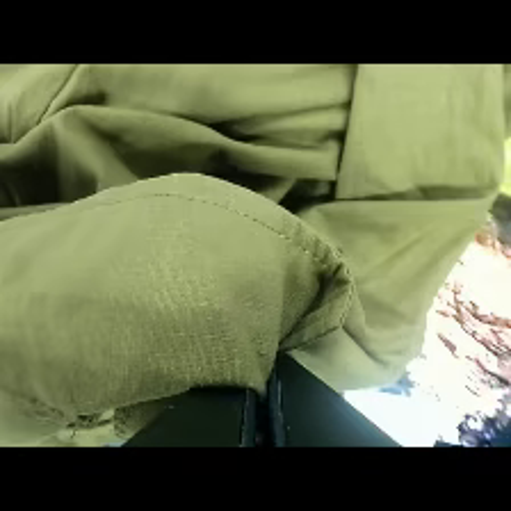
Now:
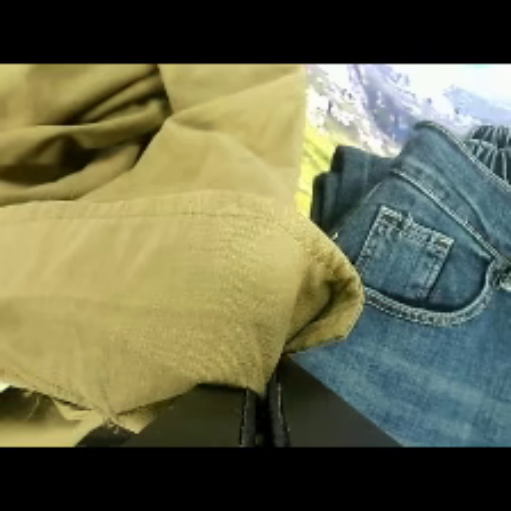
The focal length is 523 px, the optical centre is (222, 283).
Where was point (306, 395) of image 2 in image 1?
on the gripper
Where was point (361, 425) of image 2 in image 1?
on the gripper
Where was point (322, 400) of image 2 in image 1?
on the gripper
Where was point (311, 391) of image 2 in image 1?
on the gripper
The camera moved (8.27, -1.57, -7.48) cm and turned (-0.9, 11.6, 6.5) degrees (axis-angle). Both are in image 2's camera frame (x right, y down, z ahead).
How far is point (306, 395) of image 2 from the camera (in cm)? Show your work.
Same point in image 1: it moves with the camera, so can't triangulate
Depth: about 13.2 cm
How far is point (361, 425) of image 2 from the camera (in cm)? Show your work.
Same point in image 1: it moves with the camera, so can't triangulate
Depth: about 11.5 cm
